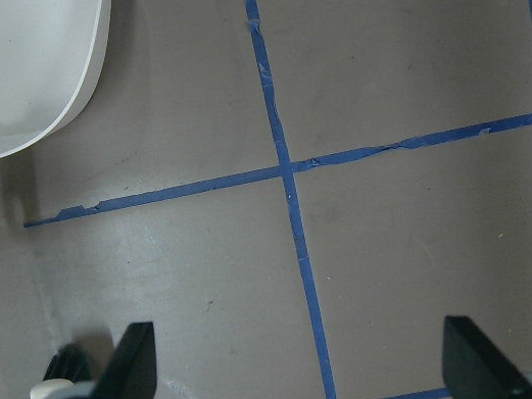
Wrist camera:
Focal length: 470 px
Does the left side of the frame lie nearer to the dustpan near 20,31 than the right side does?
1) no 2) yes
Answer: 2
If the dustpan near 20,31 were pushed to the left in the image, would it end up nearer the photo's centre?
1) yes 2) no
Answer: 2
